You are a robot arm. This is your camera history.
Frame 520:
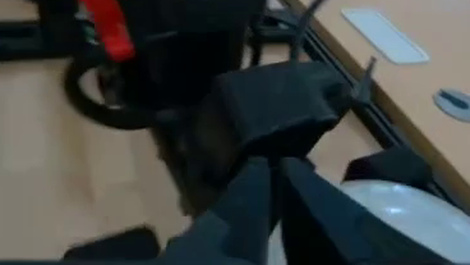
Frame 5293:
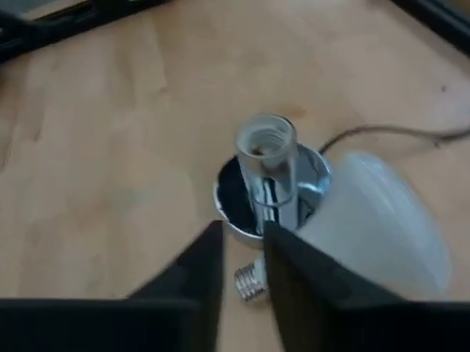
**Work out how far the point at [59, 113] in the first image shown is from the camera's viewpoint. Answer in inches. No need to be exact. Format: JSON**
{"result_in": 19}

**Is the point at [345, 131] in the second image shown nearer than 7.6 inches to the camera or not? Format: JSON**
{"result": false}

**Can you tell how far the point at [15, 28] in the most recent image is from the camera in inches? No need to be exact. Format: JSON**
{"result_in": 19}

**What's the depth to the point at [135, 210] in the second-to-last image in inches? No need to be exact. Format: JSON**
{"result_in": 16}

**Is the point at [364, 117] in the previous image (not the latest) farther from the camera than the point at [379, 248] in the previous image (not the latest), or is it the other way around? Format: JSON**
{"result": "point at [364, 117] in the previous image (not the latest)"}

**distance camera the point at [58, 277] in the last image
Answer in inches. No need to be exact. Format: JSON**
{"result_in": 10}

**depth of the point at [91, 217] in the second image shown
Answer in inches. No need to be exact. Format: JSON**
{"result_in": 12}

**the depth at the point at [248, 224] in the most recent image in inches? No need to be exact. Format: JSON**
{"result_in": 10}

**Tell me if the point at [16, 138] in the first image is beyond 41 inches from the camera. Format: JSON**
{"result": false}

